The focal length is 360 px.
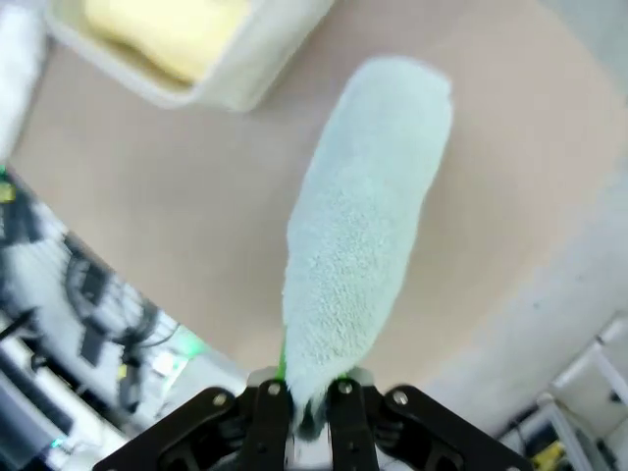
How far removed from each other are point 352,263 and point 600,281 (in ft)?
5.73

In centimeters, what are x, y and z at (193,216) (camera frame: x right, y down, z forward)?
(-14.4, -3.2, 40.7)

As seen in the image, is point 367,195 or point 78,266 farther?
point 78,266

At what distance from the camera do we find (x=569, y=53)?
0.937 ft

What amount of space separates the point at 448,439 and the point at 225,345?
1.387 ft

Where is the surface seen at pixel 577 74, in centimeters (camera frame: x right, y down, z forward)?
(30.1, -19.4, 29.2)

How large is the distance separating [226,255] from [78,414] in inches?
28.88

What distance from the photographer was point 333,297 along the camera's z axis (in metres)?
0.12

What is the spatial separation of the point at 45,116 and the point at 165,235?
27.0cm

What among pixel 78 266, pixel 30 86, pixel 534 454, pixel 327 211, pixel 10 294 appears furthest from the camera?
pixel 534 454

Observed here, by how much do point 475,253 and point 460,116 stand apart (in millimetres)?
155

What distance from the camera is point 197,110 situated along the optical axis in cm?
36.4

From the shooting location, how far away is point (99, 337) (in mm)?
662

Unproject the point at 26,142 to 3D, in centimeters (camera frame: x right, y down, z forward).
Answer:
(-44.8, -15.6, 40.5)

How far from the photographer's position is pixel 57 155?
40.4 centimetres

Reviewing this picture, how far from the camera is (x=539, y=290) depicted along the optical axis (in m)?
1.32

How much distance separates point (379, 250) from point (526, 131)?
307mm

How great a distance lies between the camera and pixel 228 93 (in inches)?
10.42

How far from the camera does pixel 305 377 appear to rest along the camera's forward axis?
108 millimetres

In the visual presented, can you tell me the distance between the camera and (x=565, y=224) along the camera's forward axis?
35.3 cm

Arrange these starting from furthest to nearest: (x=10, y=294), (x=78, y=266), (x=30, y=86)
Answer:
(x=10, y=294) > (x=78, y=266) > (x=30, y=86)

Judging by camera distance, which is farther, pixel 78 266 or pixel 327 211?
pixel 78 266

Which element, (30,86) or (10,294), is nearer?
(30,86)
